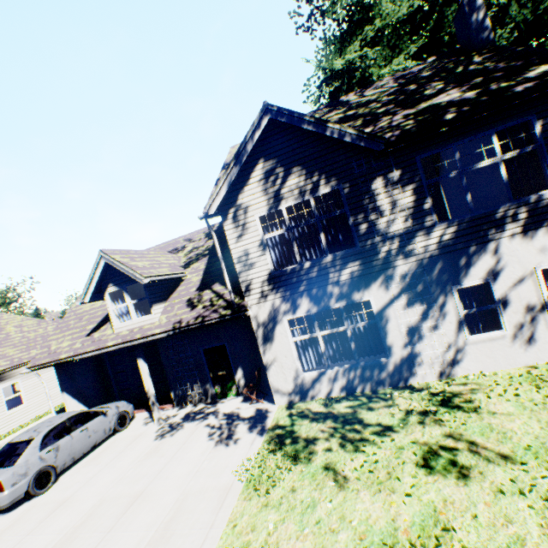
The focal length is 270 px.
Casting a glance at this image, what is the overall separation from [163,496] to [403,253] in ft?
28.8

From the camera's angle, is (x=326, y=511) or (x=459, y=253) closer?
(x=326, y=511)

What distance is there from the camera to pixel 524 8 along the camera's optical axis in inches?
1196

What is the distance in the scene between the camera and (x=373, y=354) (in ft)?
28.4

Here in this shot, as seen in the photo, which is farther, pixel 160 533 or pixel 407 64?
pixel 407 64

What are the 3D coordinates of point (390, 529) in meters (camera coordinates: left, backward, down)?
(-1.81, -4.23, 3.95)

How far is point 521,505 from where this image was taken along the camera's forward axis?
4031 millimetres

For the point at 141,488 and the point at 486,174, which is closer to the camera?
the point at 141,488

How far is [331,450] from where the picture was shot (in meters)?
6.35

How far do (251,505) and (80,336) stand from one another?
1048cm

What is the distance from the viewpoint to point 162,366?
1340 cm

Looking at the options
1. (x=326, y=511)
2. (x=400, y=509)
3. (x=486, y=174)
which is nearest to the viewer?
(x=400, y=509)

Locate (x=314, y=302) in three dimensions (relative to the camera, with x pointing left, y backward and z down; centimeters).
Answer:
(-130, -875, 92)

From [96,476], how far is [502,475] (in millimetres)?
10143

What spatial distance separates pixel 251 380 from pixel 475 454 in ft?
24.4

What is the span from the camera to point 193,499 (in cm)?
606

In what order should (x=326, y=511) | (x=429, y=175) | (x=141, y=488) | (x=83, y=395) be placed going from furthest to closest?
(x=83, y=395) → (x=429, y=175) → (x=141, y=488) → (x=326, y=511)

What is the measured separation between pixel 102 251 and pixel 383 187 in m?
9.97

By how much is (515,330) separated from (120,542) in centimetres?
1055

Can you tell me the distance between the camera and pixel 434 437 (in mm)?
5828

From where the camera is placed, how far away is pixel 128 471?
795 cm

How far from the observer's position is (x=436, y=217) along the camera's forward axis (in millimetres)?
7762

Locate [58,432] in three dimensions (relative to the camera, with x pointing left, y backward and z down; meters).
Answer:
(7.06, -8.98, 5.21)
